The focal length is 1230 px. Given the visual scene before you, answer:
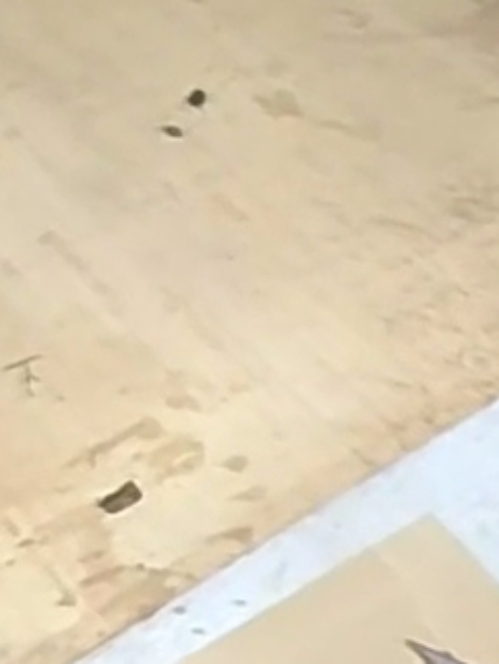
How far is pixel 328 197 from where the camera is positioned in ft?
3.502

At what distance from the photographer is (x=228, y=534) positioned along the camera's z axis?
82.6cm

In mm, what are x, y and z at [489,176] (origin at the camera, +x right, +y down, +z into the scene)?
(194, -125, 1044)

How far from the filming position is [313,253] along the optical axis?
3.327ft

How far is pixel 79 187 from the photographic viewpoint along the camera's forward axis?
1.051 metres

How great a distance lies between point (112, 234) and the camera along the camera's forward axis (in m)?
1.011

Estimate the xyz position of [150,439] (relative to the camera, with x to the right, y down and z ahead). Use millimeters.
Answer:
(-71, 77, 873)

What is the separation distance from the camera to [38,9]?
1.236m

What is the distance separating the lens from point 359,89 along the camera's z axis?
1134mm

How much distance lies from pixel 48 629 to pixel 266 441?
0.211 metres

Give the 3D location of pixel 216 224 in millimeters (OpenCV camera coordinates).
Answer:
(-28, -88, 1027)

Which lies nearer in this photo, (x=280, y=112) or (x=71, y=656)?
(x=71, y=656)

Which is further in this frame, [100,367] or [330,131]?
[330,131]

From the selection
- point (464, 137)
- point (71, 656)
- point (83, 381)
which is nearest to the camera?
point (71, 656)

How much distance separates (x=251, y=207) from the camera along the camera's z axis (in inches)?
41.52

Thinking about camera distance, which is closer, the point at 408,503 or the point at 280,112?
the point at 408,503

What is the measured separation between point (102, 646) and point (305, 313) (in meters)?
0.322

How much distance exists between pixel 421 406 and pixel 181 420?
0.560 ft

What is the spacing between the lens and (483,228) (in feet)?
3.321

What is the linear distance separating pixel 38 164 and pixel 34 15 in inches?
8.99

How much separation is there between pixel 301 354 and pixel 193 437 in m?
0.109

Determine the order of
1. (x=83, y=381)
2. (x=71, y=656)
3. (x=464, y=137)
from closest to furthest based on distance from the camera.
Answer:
(x=71, y=656), (x=83, y=381), (x=464, y=137)

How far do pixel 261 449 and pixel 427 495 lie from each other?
12.0cm
